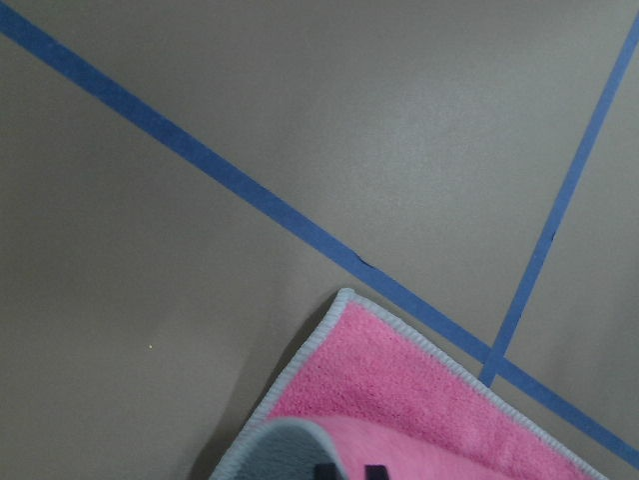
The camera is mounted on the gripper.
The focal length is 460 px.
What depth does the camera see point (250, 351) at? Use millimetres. 207mm
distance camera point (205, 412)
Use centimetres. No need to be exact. 20cm
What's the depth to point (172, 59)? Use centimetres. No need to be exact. 20cm
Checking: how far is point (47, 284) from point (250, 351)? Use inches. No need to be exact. 3in
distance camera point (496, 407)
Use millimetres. 254mm
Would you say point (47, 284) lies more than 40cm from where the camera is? Nope
